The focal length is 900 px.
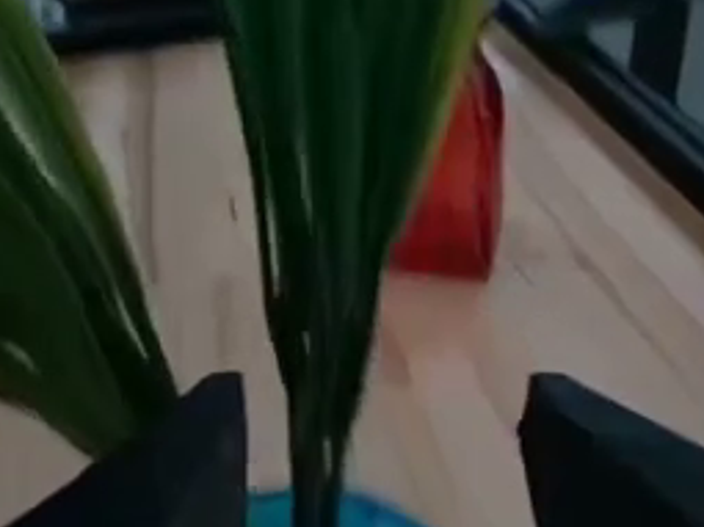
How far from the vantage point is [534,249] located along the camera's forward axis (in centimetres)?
38.7

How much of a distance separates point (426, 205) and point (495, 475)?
119 millimetres

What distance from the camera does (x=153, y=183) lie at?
1.437ft

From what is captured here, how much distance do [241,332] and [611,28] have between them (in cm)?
31.2

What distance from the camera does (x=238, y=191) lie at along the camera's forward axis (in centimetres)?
43.0

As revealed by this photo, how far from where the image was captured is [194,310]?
358 millimetres

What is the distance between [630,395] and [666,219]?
0.116 meters

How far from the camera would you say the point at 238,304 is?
360mm

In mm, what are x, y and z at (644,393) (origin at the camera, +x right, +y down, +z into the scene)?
(101, 45, 317)

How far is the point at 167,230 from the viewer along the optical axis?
0.404 m

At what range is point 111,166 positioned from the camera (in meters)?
0.452

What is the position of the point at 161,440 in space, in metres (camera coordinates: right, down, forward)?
(-0.018, 0.016, 0.083)

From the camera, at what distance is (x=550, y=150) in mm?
454

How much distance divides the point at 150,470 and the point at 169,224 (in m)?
0.340

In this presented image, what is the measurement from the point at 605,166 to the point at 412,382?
0.588 ft

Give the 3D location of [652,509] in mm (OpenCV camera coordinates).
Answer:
(25, 20, 75)

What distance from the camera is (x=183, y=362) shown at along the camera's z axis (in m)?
0.333

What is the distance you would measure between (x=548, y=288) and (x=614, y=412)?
27.6 centimetres
